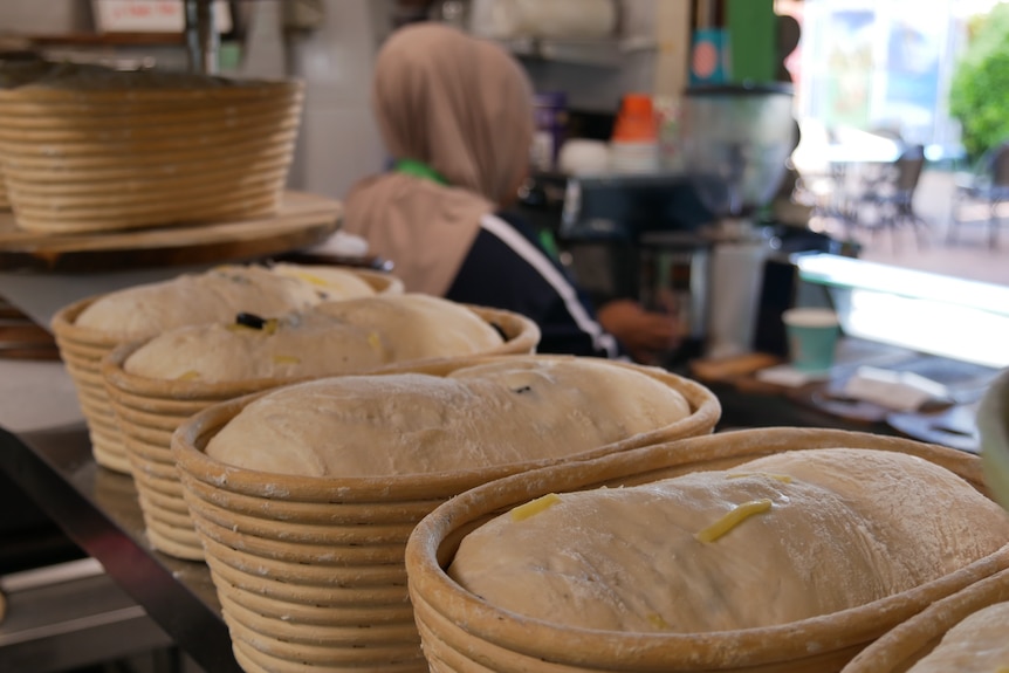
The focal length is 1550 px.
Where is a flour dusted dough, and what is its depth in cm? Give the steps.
Pixel: (445, 419)
Opposite edges: (210, 444), (680, 395)
Apparent size = √((680 − 210)² + (444 − 395)²) = 473 px
Actual size ≈ 23.4 cm
Depth = focal length × actual size / apparent size = 1550 × 23.4 / 473 = 76.7 cm
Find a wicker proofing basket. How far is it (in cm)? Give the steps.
Pixel: (190, 398)
Opposite edges: (127, 454), (530, 321)
Apparent size = √((530 − 127)² + (454 − 321)²) = 424 px
Actual size ≈ 22.6 cm
Depth = focal length × actual size / apparent size = 1550 × 22.6 / 424 = 82.6 cm
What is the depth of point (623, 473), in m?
0.72
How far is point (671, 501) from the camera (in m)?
0.69
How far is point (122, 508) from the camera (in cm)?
87.8
